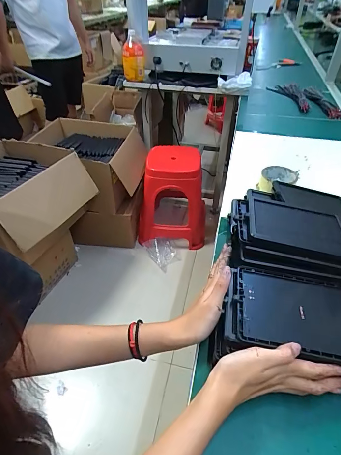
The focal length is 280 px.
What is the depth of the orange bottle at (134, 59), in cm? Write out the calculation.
Endpoints: (132, 36), (133, 82)
Actual span ≈ 22.1 cm
Span in the image = √((133 − 132)² + (82 − 36)²) = 46 px
Distance from the camera = focal length × actual span / span in the image = 280 × 22.1 / 46 = 134.5 cm
